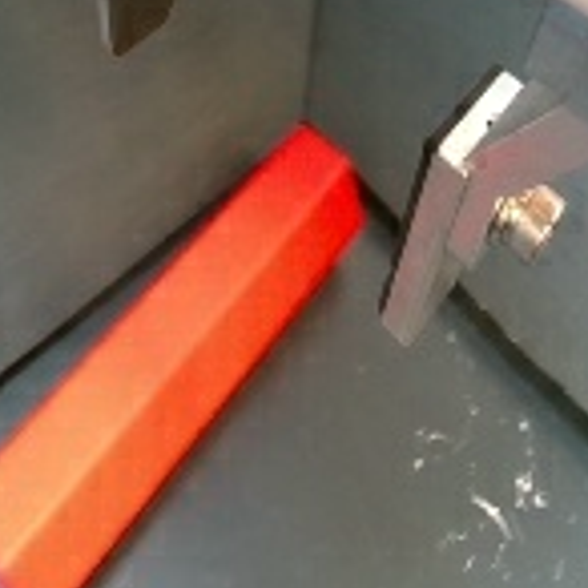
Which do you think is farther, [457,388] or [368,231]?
[368,231]

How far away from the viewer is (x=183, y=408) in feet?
0.622

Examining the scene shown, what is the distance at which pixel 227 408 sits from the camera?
220 mm

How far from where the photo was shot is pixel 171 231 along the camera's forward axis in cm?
24.1

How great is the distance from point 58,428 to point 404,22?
0.578ft

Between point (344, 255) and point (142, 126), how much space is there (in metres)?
0.088

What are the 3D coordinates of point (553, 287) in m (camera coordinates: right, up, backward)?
(0.088, 0.002, -0.228)

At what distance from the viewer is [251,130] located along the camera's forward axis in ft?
0.845

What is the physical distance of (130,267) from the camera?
0.762 ft

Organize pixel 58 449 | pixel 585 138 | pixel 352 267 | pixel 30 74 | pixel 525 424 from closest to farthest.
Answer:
pixel 585 138, pixel 58 449, pixel 30 74, pixel 525 424, pixel 352 267

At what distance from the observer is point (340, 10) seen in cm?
26.7

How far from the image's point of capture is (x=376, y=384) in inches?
9.10

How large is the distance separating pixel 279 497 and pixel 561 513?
0.303 feet

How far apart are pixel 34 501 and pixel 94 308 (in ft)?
0.261

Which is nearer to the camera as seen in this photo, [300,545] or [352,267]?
[300,545]

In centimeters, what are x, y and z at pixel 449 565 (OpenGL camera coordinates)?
(4.8, -6.4, -20.6)

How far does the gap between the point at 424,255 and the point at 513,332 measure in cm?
12.5

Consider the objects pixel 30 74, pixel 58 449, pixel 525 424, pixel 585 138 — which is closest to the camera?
pixel 585 138

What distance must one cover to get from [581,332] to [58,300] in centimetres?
18.0

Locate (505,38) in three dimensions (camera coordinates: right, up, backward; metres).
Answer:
(0.077, 0.070, -0.238)

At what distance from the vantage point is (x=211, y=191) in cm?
24.9

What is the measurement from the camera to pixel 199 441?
213mm

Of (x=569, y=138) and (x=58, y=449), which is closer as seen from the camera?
(x=569, y=138)
